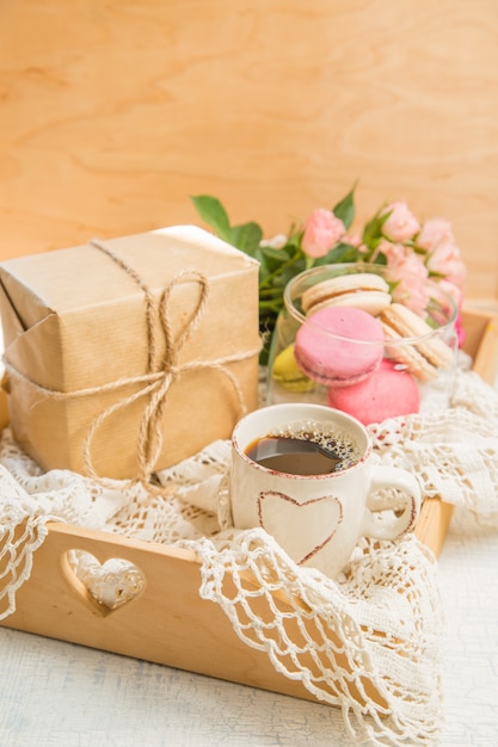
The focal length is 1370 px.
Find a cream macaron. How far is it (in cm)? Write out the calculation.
Pixel: (349, 294)
Edge pixels: (301, 298), (388, 290)
Size in pixels = √((388 - 301)² + (298 - 290)²) = 87 px
Actual size ≈ 6.0 cm
Distance from the camera = focal length · actual size / size in pixels = 1370 · 6.0 / 87 = 94.5 cm
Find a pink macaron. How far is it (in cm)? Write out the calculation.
Pixel: (379, 395)
Edge pixels: (330, 405), (418, 388)
Size in pixels = √((418 - 330)² + (405 - 388)²) = 90 px
Actual size ≈ 5.9 cm
Distance from the camera = focal length · actual size / size in pixels = 1370 · 5.9 / 90 = 89.8 cm
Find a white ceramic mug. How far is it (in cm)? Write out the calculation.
Pixel: (319, 497)
Edge pixels: (233, 456), (412, 528)
Size in pixels = √((412 - 233)² + (528 - 456)²) = 193 px
Actual size ≈ 11.2 cm
Distance from the camera = focal length · actual size / size in pixels = 1370 · 11.2 / 193 = 79.5 cm
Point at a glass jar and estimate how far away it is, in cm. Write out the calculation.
Pixel: (361, 353)
Edge pixels: (272, 341), (456, 356)
Size in pixels = √((456 - 272)² + (356 - 341)²) = 185 px
Actual size ≈ 12.3 cm
Distance from the camera = focal length · actual size / size in pixels = 1370 · 12.3 / 185 = 91.1 cm
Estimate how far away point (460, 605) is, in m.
0.848
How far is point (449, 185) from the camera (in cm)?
121.9
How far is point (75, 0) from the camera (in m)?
1.125
